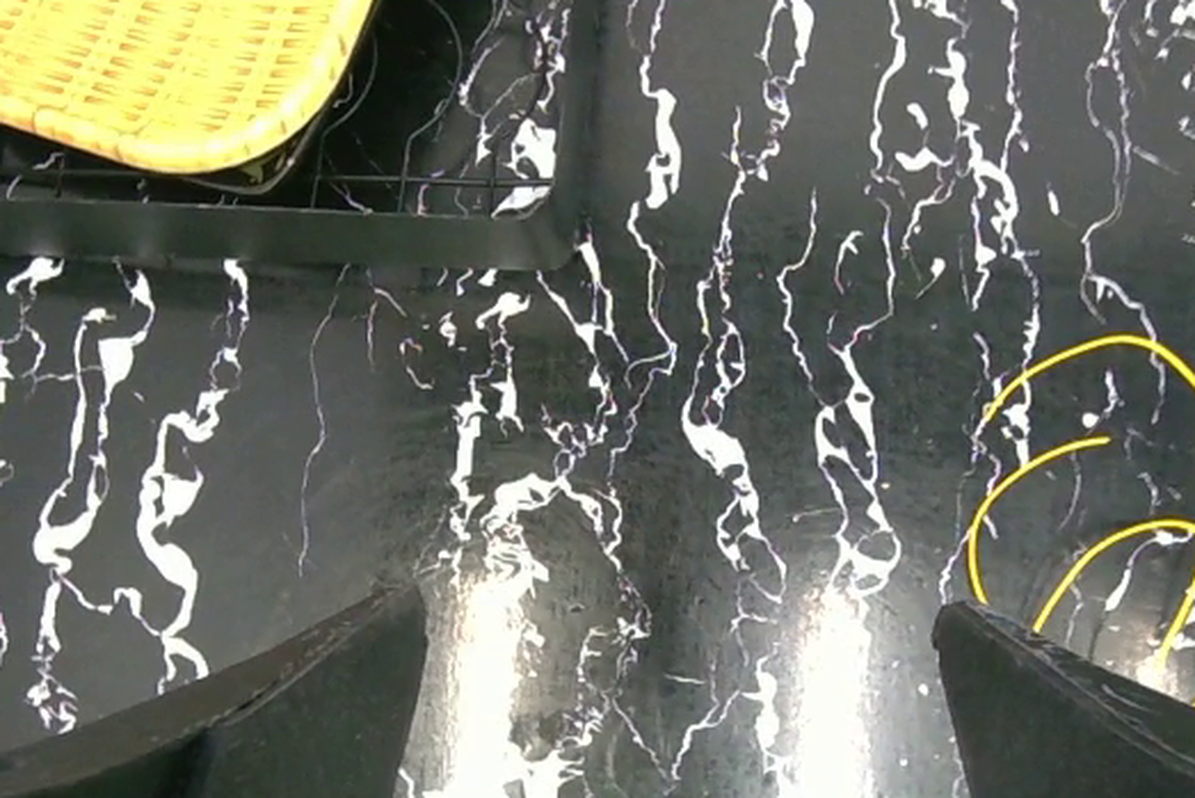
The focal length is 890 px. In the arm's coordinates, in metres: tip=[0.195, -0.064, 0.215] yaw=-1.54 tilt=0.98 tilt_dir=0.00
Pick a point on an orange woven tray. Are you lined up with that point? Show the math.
Orange woven tray: pixel (163, 60)
Spot straight below the gripper: (666, 611)
Error right in the image ≈ -0.193 m
Error up in the image ≈ 0.202 m
Image right, in the arm's axes = (cos(yaw), sin(yaw)) = (cos(-1.54), sin(-1.54)) = (0.031, -1.000)
Image up, in the arm's axes = (-sin(yaw), cos(yaw)) = (1.000, 0.031)
Move = error right * image right + error up * image up = -0.193 * (0.031, -1.000) + 0.202 * (1.000, 0.031) = (0.196, 0.199) m
Target = tip + move = (0.195, -0.064) + (0.196, 0.199) = (0.391, 0.135) m
Distance to move = sqrt(0.196^2 + 0.199^2) = 0.279 m
Lined up (within 0.02 m)? 0.279 >= 0.02, so no
